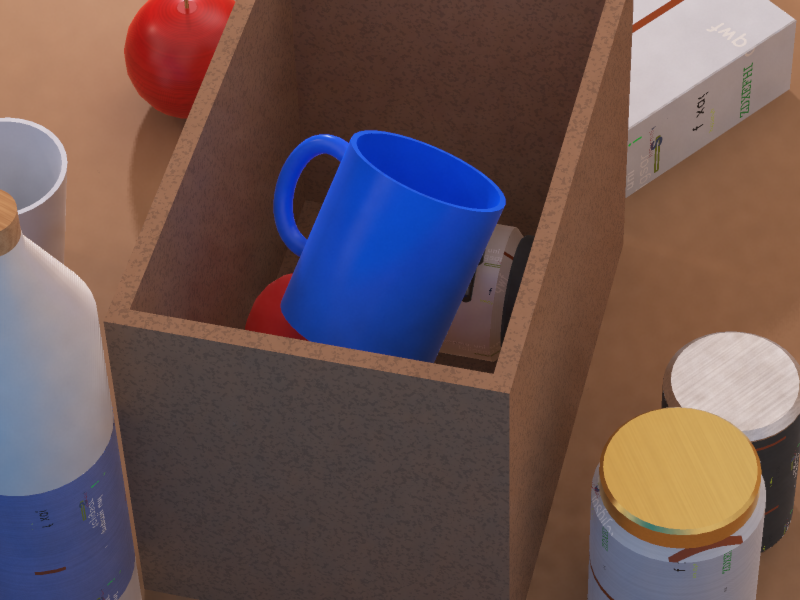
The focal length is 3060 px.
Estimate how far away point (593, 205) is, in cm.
162.3
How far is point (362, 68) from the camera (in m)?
1.719
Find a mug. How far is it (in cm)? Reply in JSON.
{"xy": [385, 243], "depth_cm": 150.3}
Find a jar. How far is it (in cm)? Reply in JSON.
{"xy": [676, 510], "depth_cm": 149.6}
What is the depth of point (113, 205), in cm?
182.1
